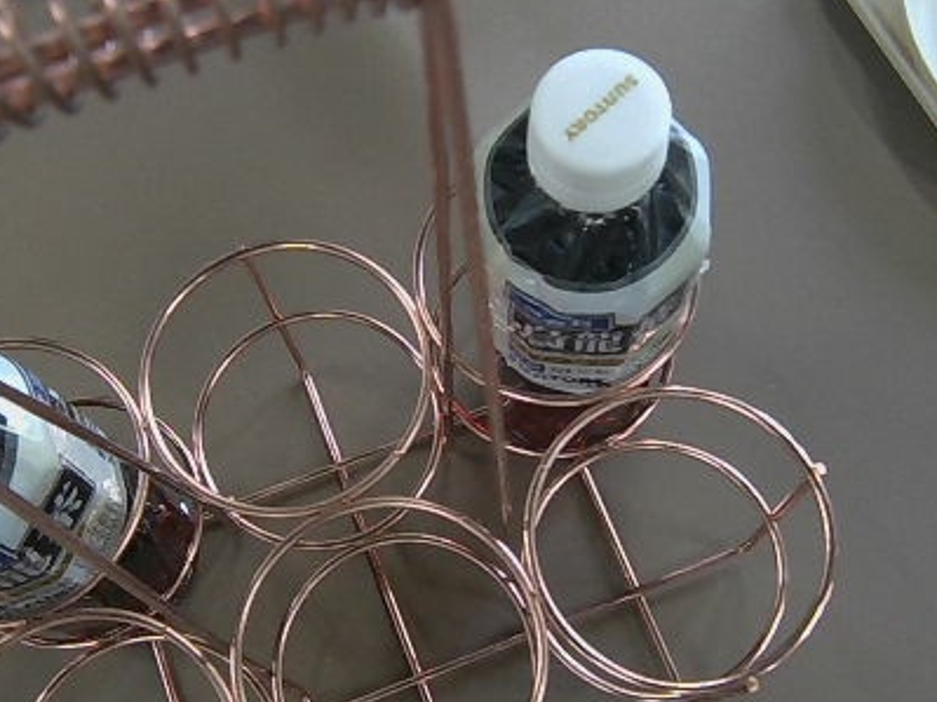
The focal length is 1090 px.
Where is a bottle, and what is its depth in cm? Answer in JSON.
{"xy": [592, 179], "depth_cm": 23.0}
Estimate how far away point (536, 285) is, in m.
0.261
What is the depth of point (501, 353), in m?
0.327
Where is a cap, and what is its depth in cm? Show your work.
Location: (602, 106)
Edge pixels: (598, 50), (598, 210)
Size in the image = 210 - 50 = 160 px
Actual size ≈ 3.3 cm
Distance from the camera = focal length * actual size / size in the image = 1090 * 3.3 / 160 = 22.5 cm
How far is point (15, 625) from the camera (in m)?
0.301
